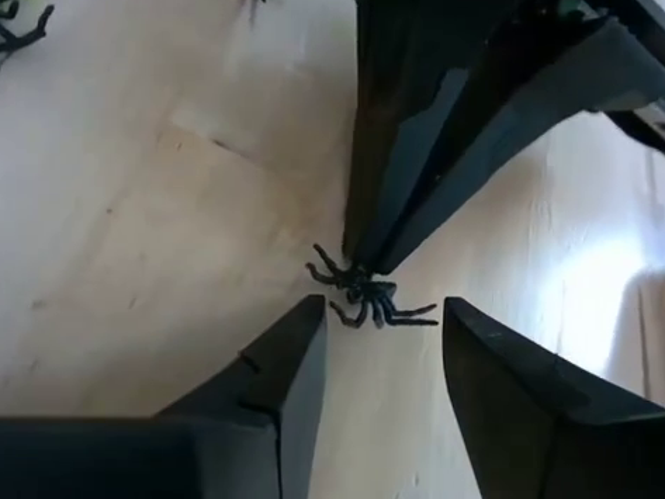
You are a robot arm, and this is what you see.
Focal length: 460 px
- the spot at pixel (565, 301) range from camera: 15.3 centimeters
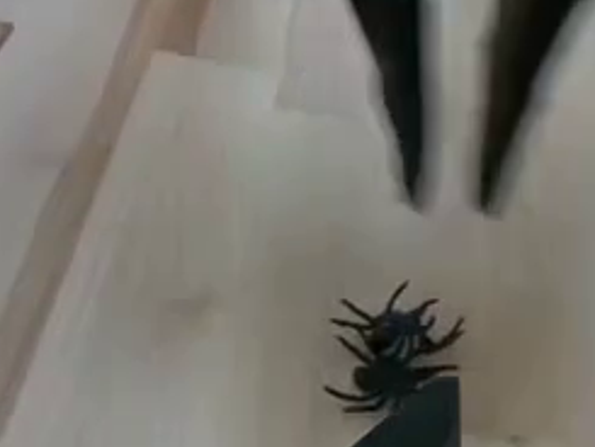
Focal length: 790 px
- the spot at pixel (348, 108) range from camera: 28.5 centimeters
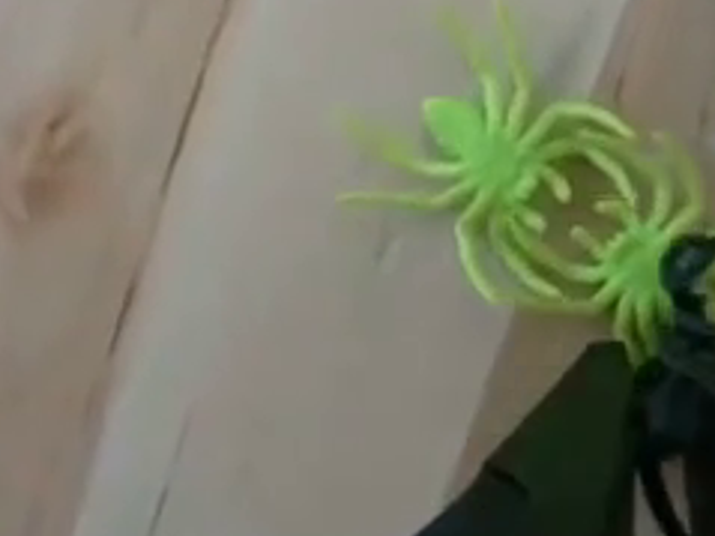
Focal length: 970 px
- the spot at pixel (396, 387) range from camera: 11.8 centimeters
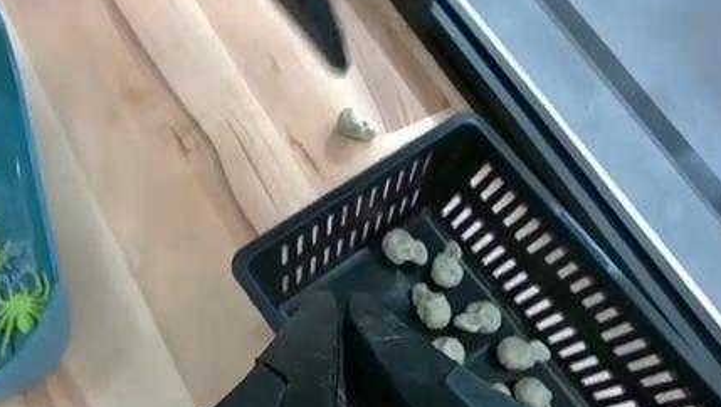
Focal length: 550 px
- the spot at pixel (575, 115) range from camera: 130.6 centimeters
